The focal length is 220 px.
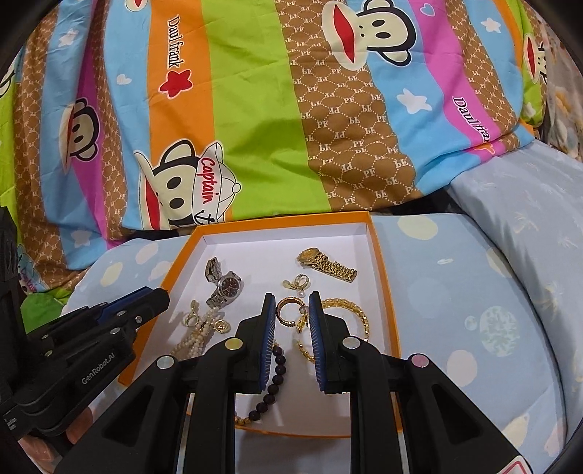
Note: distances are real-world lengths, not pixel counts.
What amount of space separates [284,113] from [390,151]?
0.558 ft

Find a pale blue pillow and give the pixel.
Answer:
(528, 226)

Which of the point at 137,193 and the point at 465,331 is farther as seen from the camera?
the point at 137,193

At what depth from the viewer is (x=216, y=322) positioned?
185mm

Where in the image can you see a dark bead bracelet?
[273,379]

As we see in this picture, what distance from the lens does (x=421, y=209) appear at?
0.954 ft

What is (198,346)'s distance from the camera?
167 mm

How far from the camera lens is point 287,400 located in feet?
0.427

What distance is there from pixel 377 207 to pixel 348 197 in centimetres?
4.7

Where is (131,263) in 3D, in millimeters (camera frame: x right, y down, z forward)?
(-249, 29, 285)

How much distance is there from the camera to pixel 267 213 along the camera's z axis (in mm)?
340

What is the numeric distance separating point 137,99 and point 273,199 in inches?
13.82

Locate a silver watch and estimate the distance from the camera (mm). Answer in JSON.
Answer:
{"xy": [224, 284], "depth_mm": 204}

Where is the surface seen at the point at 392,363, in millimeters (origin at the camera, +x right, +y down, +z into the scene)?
(36, 43, 68)

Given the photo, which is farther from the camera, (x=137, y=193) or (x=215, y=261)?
(x=137, y=193)

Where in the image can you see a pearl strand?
[197,337]

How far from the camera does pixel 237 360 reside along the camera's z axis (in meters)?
0.070

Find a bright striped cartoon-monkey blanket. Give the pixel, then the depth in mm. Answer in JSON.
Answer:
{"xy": [292, 109], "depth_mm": 308}

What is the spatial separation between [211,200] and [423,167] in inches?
12.92

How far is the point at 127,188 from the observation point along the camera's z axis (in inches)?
14.89

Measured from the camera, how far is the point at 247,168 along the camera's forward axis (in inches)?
13.82

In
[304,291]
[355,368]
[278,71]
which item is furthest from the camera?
[278,71]

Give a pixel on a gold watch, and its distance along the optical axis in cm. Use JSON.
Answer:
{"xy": [326, 266], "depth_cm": 21.5}
